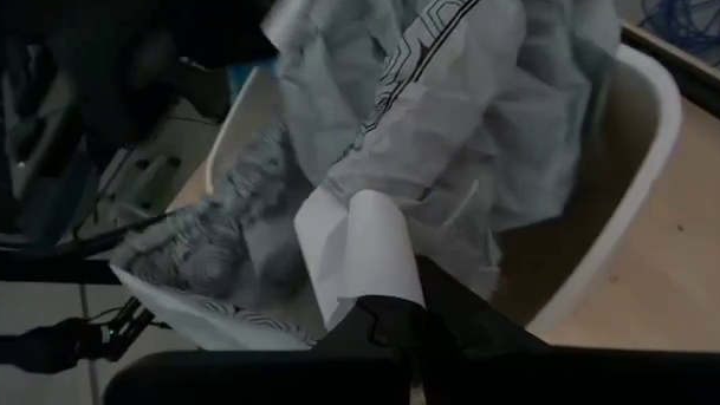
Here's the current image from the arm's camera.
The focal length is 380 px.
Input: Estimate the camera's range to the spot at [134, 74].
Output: 16.2cm
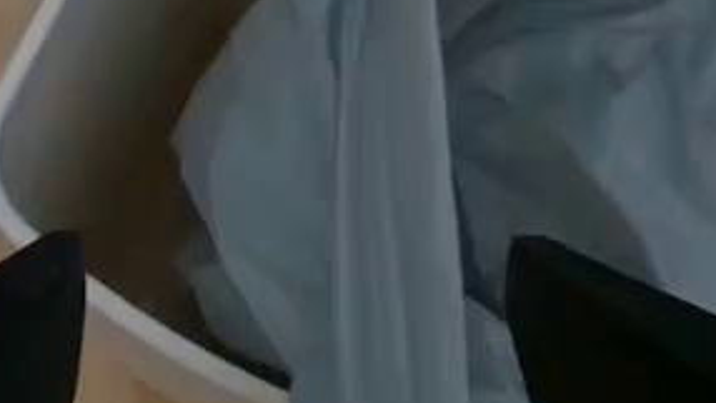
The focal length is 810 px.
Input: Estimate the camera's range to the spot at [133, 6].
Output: 23.6cm
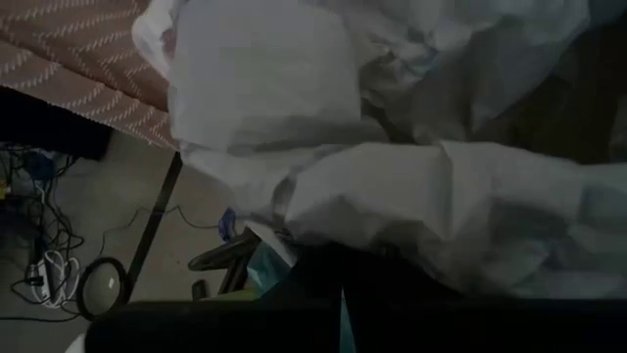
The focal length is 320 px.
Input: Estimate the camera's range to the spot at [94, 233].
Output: 157.7cm
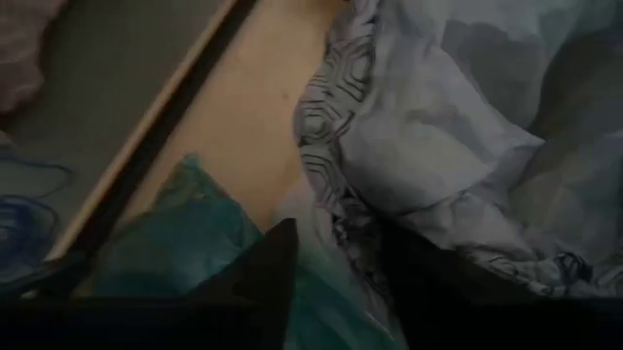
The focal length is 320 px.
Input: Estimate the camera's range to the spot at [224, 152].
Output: 35.7cm
